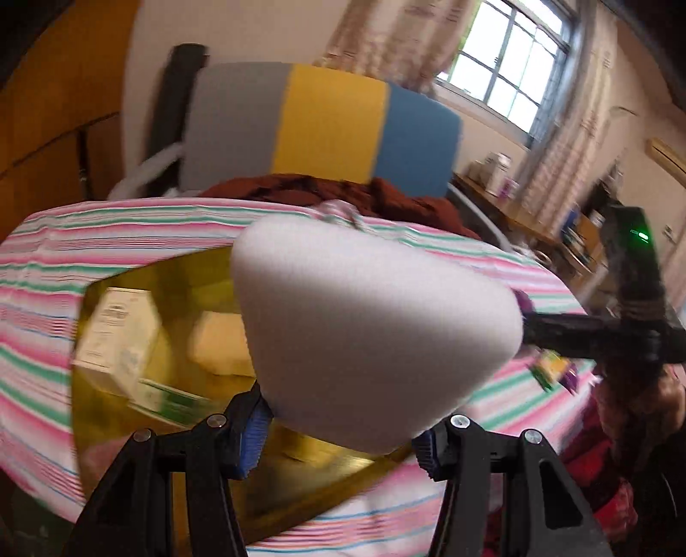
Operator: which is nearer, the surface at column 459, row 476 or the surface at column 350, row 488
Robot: The surface at column 459, row 476.
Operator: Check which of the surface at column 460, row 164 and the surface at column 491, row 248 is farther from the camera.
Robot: The surface at column 460, row 164.
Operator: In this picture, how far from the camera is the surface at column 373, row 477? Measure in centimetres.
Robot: 18 cm.
